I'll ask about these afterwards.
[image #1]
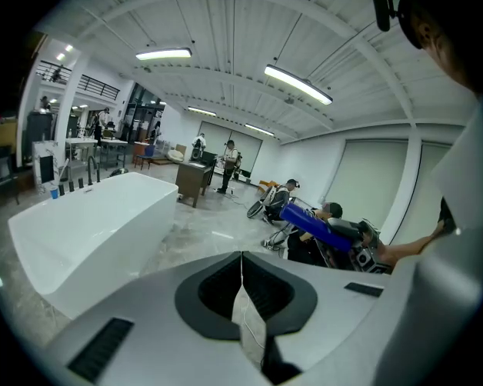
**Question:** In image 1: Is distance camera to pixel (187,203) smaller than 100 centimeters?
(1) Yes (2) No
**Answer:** (2) No

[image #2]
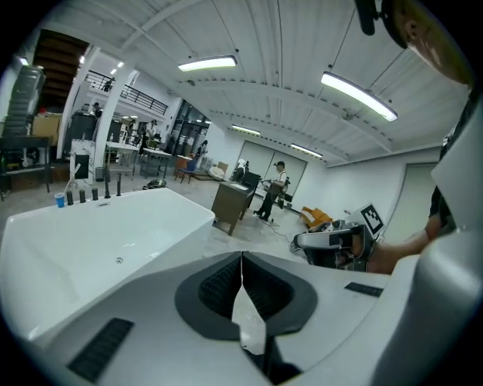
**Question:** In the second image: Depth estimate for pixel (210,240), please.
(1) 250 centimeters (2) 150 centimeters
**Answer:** (2) 150 centimeters

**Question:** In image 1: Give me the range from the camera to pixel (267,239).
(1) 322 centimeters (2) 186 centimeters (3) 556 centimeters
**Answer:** (2) 186 centimeters

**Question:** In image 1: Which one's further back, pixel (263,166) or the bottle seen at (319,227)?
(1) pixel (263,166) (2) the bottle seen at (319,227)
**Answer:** (1) pixel (263,166)

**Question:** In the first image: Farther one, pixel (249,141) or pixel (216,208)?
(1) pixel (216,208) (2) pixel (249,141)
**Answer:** (2) pixel (249,141)

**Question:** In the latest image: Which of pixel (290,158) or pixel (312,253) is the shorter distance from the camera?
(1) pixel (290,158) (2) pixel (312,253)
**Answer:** (2) pixel (312,253)

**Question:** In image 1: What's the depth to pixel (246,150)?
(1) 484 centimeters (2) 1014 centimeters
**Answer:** (1) 484 centimeters

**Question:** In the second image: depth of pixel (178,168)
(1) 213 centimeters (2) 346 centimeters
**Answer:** (2) 346 centimeters

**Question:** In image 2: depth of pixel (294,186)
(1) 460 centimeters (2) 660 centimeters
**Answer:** (1) 460 centimeters

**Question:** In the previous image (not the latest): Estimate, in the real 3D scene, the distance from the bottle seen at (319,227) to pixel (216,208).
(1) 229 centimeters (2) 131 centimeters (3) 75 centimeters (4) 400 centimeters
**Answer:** (1) 229 centimeters

